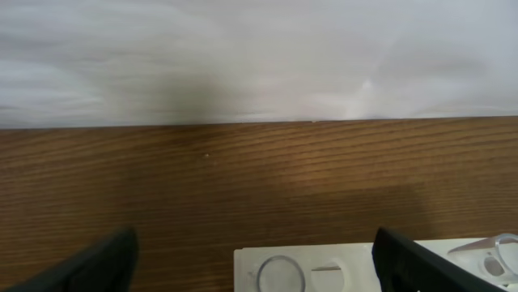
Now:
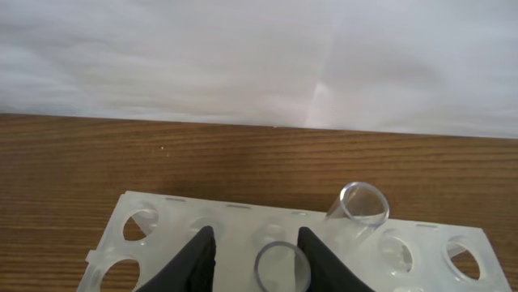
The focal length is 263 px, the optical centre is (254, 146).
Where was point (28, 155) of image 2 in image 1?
[66, 177]
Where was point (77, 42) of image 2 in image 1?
[112, 54]
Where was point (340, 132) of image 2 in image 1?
[376, 122]
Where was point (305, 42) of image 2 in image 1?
[363, 43]
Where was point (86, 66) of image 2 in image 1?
[119, 78]
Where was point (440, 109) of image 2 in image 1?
[474, 95]
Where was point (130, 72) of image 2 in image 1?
[170, 81]
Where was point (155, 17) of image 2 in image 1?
[208, 25]
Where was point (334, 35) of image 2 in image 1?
[394, 35]
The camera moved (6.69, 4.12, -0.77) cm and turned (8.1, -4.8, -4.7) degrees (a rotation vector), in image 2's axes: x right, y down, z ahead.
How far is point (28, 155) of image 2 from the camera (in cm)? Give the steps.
Match in image 1: (66, 177)
Lens distortion: small
Corrected for the turn = (66, 177) rotated by (-8.1, 4.8, 4.7) degrees = (91, 198)
Parallax in x = 91 - 28 = 63 px
Pixels from centre = 91 - 254 = -163 px
Depth = (focal length * move right - pixels from centre * move ahead) / parallax = (263 * 6.69 - (-163) * (-0.77)) / 63 = (1759.47 - 125.51) / 63 = 1633.96 / 63 = 25.9 cm
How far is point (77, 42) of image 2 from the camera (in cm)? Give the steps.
Match in image 1: (112, 54)
Lens distortion: small
Corrected for the turn = (112, 54) rotated by (-8.1, 4.8, 4.7) degrees = (150, 87)
Parallax in x = 150 - 77 = 73 px
Pixels from centre = 150 - 254 = -104 px
Depth = (focal length * move right - pixels from centre * move ahead) / parallax = (263 * 6.69 - (-104) * (-0.77)) / 73 = (1759.47 - 80.08) / 73 = 1679.39 / 73 = 23.0 cm
